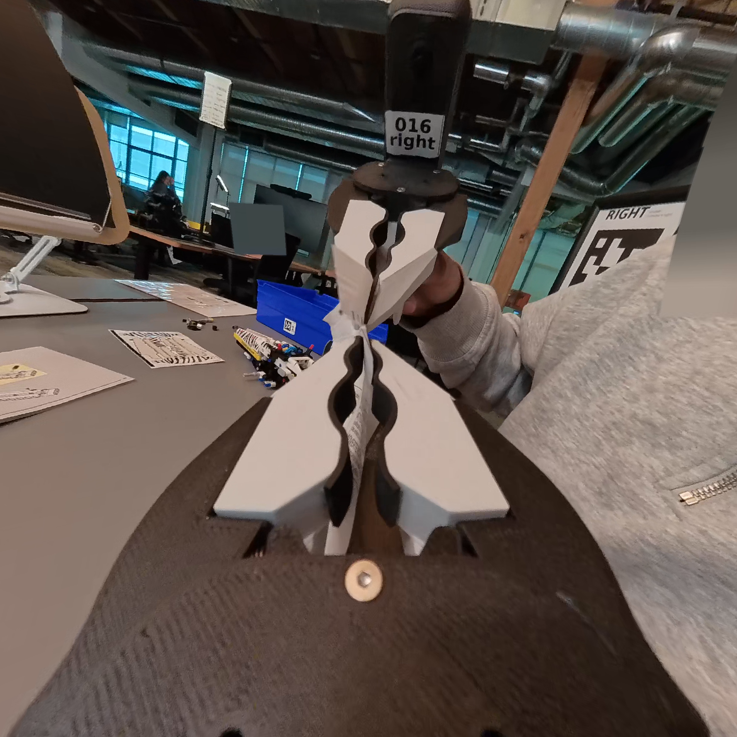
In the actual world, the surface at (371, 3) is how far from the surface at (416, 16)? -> 122.2 in
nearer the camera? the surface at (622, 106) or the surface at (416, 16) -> The surface at (416, 16).
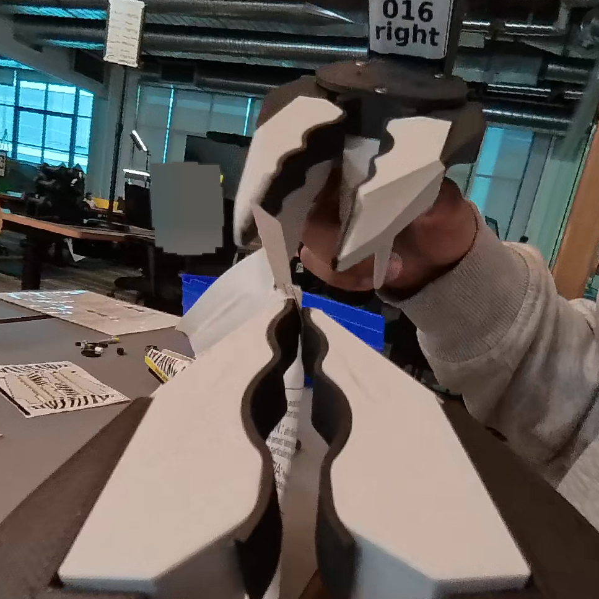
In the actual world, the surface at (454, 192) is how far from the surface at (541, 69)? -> 221.9 in
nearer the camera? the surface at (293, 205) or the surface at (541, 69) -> The surface at (293, 205).
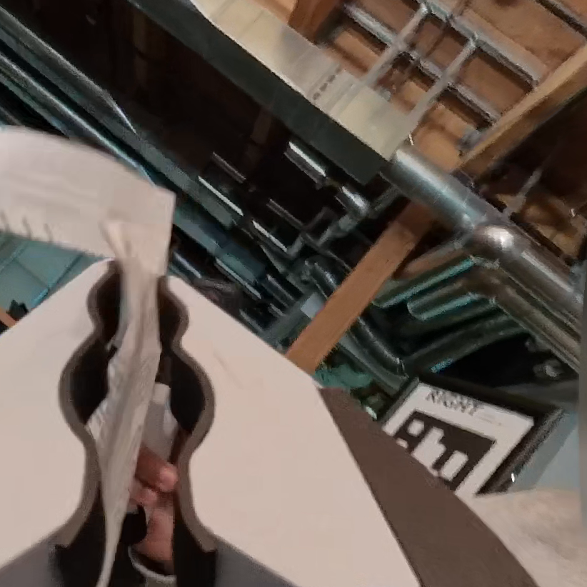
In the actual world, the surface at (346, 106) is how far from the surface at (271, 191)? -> 82.6 in
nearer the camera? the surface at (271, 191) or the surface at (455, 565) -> The surface at (455, 565).
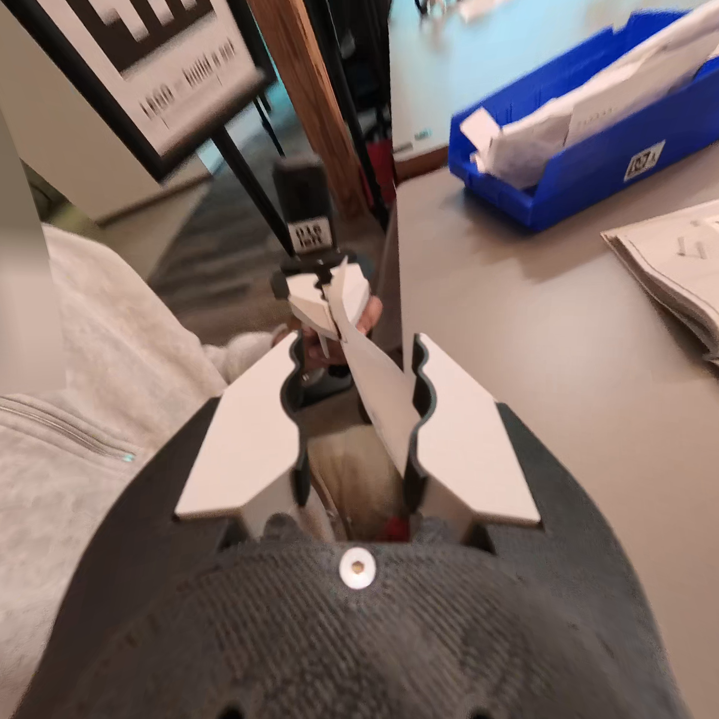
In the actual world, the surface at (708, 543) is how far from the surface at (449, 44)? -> 48.5 in
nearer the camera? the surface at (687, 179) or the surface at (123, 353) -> The surface at (123, 353).
